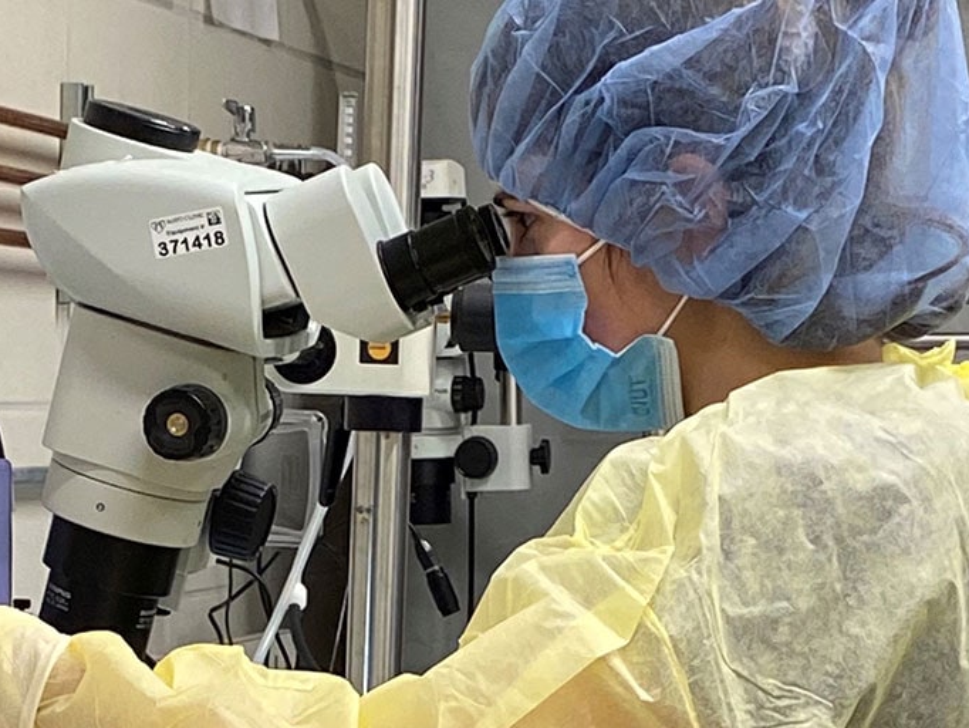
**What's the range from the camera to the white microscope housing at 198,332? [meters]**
1.444m.

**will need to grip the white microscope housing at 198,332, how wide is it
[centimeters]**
19.0cm.

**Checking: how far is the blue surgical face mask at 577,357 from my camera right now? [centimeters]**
156.1cm.

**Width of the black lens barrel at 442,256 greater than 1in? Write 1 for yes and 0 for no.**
1

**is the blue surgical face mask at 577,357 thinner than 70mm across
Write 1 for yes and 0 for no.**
0

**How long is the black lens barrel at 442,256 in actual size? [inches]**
3.0in.

